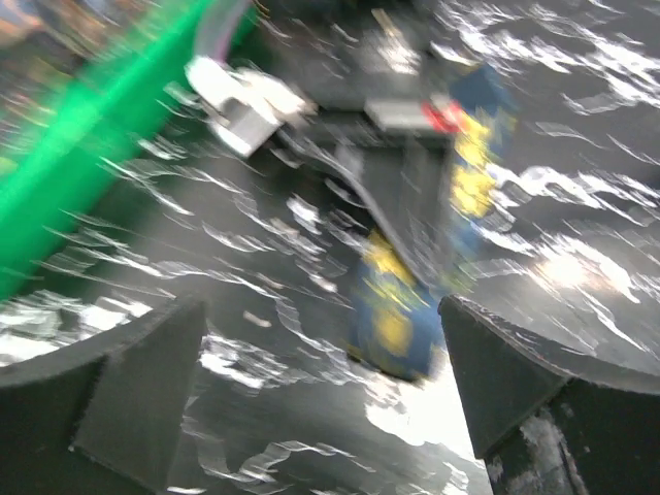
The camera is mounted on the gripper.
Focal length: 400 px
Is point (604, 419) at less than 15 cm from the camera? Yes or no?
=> yes
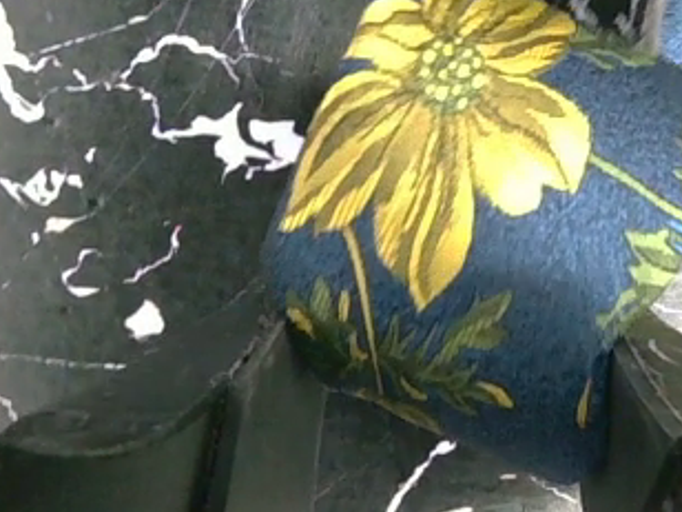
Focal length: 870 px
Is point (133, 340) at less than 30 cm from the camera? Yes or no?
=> yes
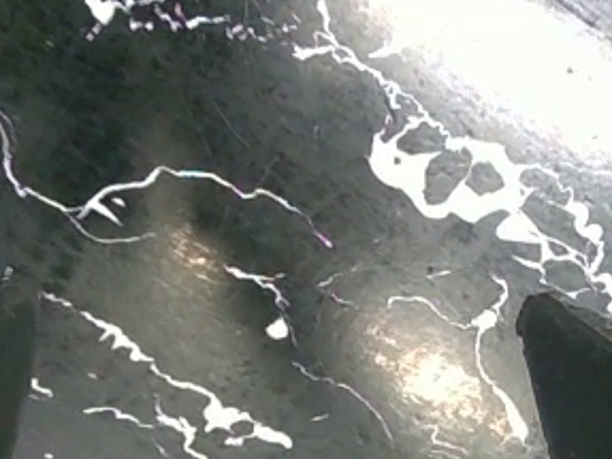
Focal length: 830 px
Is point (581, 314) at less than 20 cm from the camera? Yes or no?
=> yes
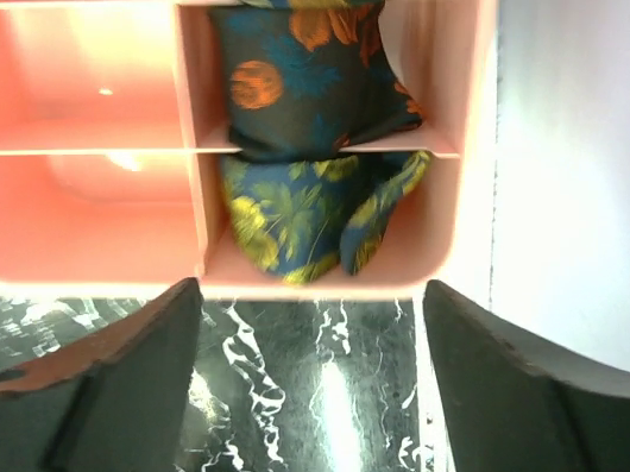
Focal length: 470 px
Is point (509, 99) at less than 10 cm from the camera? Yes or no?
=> no
